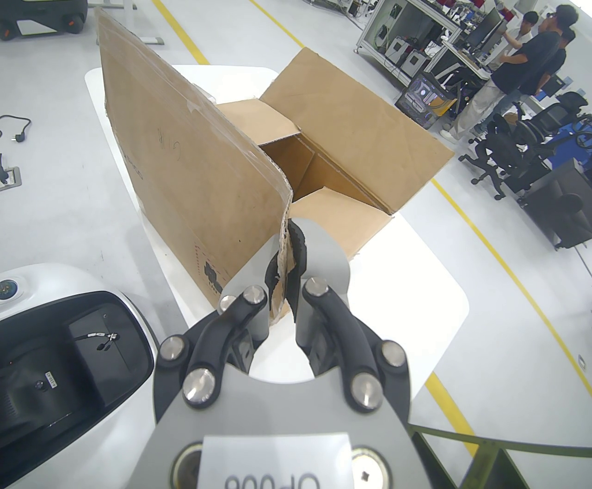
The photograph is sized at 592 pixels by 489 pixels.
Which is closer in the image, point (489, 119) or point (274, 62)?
point (274, 62)

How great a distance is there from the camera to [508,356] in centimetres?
128.2

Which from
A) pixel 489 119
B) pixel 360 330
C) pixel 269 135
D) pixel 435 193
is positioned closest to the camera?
pixel 360 330

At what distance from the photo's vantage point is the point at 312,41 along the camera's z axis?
2.679 meters

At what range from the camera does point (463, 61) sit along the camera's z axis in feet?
6.682

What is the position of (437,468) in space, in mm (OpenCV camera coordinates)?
(590, 882, 744)

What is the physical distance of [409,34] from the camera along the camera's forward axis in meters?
2.674

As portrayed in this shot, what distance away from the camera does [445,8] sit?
8.274 feet

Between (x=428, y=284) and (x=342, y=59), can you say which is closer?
(x=428, y=284)

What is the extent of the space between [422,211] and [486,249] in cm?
68.1

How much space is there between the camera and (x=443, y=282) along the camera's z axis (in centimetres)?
53.0

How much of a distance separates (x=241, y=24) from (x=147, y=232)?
9.946 feet

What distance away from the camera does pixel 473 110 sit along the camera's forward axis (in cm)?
229.5

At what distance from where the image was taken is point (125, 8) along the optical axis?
1.424 metres

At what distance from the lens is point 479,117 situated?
2.316 metres

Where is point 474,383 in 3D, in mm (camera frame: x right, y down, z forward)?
(1063, 814, 1124)

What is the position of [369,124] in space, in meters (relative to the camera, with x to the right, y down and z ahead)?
(0.126, -0.165, 0.319)

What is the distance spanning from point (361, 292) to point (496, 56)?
11.052ft

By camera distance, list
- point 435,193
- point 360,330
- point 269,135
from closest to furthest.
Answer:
point 360,330, point 269,135, point 435,193

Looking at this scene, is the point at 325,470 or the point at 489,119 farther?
the point at 489,119

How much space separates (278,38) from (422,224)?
2.546 m

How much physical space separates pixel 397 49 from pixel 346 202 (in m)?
3.585

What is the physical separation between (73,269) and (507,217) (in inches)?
128.31
